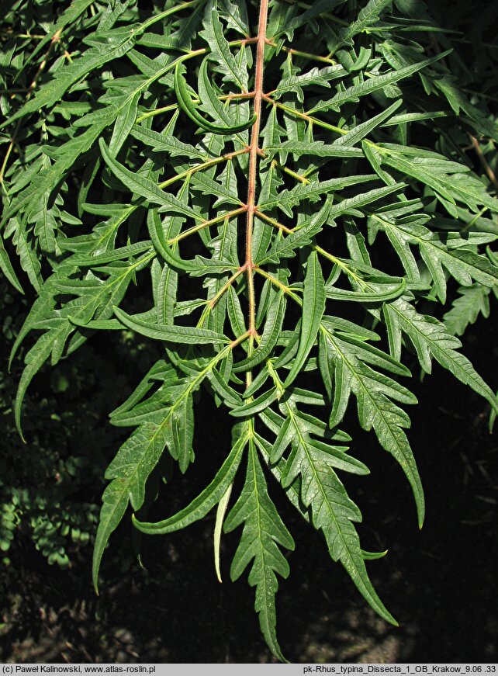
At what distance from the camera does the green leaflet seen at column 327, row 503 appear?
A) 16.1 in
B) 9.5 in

A

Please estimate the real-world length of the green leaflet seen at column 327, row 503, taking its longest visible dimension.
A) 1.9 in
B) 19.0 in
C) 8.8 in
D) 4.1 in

D

